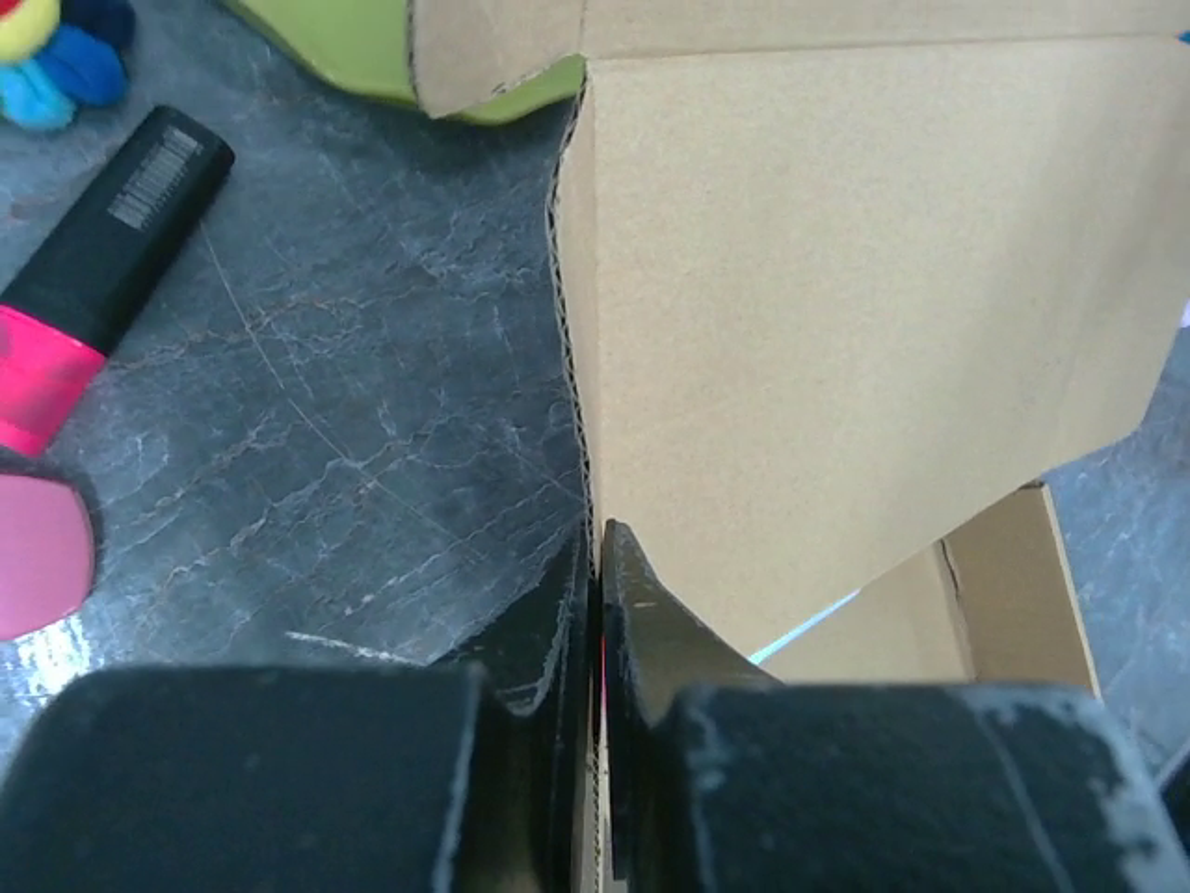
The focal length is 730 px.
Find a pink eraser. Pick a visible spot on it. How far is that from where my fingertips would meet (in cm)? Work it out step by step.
Where the fingertips would meet: at (597, 540), depth ≈ 14.9 cm
Pink eraser: at (47, 540), depth ≈ 18.3 cm
Ahead = object depth - fingertip depth = 18.3 - 14.9 = 3.4 cm
Right of the fingertips ≈ -14.0 cm
Down from the fingertips ≈ 0.5 cm
Straight-line distance = √(ahead² + right² + down²) = √(3.4² + (-14.0)² + 0.5²) = 14.4 cm
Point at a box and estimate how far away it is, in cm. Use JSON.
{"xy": [874, 237], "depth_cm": 20.1}
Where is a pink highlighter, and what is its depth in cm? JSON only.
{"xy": [84, 287], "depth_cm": 19.3}
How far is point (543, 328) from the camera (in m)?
0.278
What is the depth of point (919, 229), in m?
0.210
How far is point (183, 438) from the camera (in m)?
0.216
